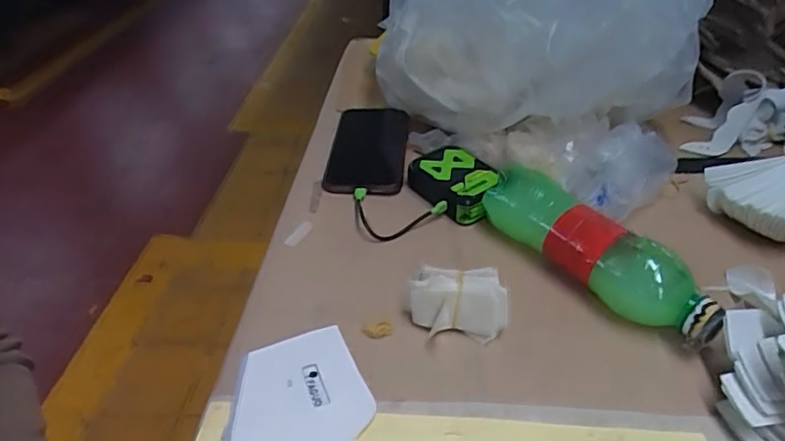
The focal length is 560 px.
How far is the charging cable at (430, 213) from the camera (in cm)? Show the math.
Opposite edges: (353, 195), (446, 209)
True span ≈ 8.8 cm
Span in pixels = √((446 - 353)² + (209 - 195)²) = 94 px
Distance = focal length · true span / span in pixels = 560 · 8.8 / 94 = 52.4 cm
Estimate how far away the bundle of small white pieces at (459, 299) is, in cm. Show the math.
Opposite edges: (408, 304), (509, 304)
True span ≈ 7.3 cm
Span in pixels = 509 - 408 = 101 px
Distance = focal length · true span / span in pixels = 560 · 7.3 / 101 = 40.5 cm
